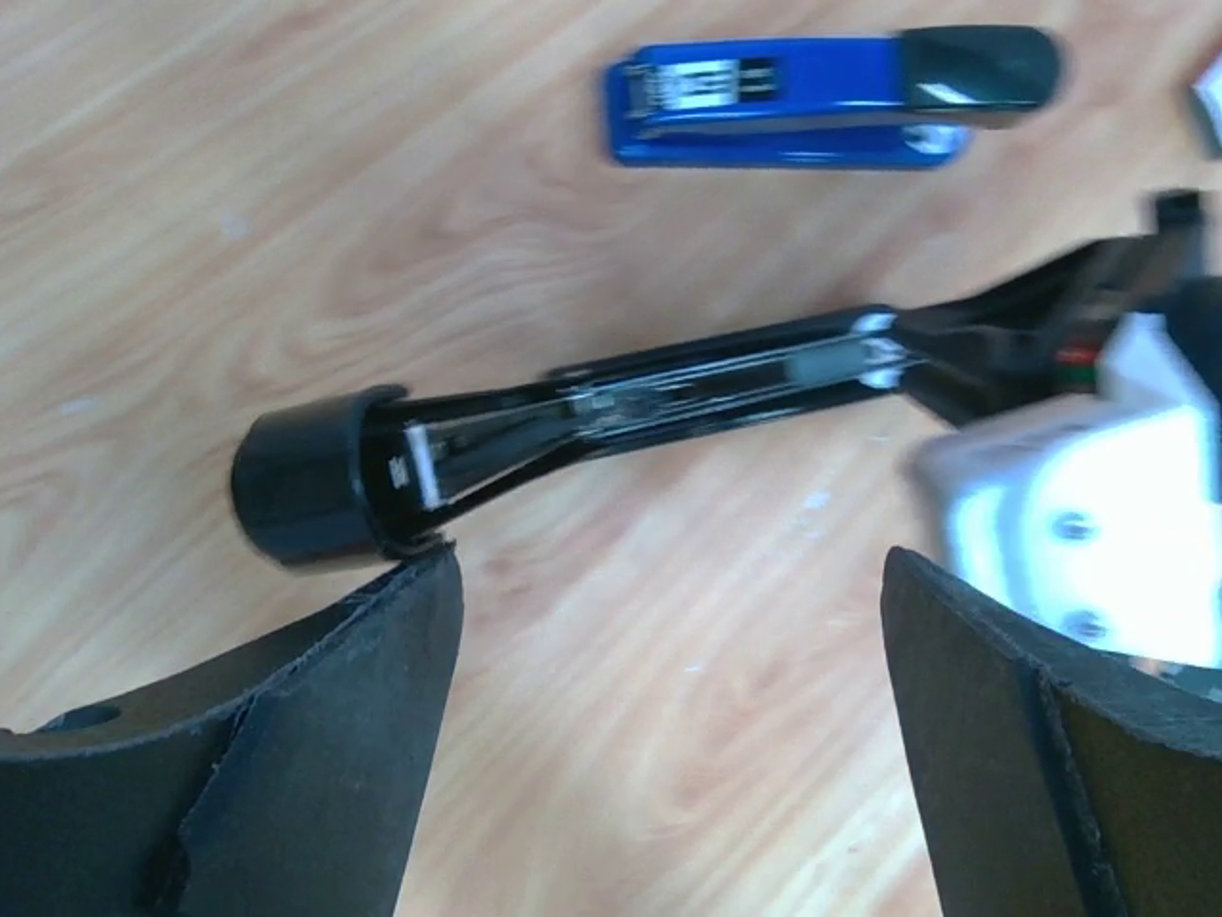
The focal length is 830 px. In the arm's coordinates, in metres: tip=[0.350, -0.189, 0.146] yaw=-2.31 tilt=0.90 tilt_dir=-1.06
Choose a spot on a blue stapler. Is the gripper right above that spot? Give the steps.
Blue stapler: at (760, 104)
Spot straight below the gripper: (517, 497)
Offset right in the image ≈ 0.065 m
Offset up in the image ≈ 0.124 m
Image right, in the arm's axes = (cos(yaw), sin(yaw)) = (cos(-2.31), sin(-2.31)) = (-0.674, -0.739)
Image up, in the arm's axes = (-sin(yaw), cos(yaw)) = (0.739, -0.674)
Move = offset right * image right + offset up * image up = 0.065 * (-0.674, -0.739) + 0.124 * (0.739, -0.674) = (0.048, -0.132) m
New position = tip + move = (0.350, -0.189) + (0.048, -0.132) = (0.398, -0.321) m
Length of the move = sqrt(0.048^2 + (-0.132)^2) = 0.140 m
Lined up (within 0.02 m)? 0.140 >= 0.02, so no
